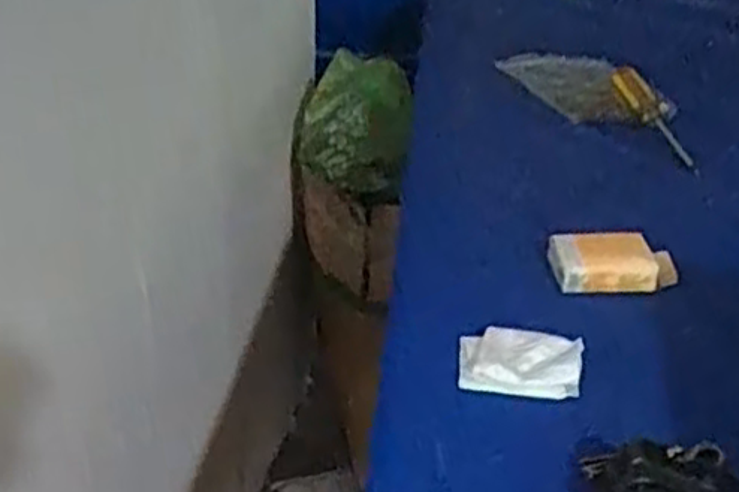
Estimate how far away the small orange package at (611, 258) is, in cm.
75.5
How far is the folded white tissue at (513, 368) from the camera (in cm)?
65.5
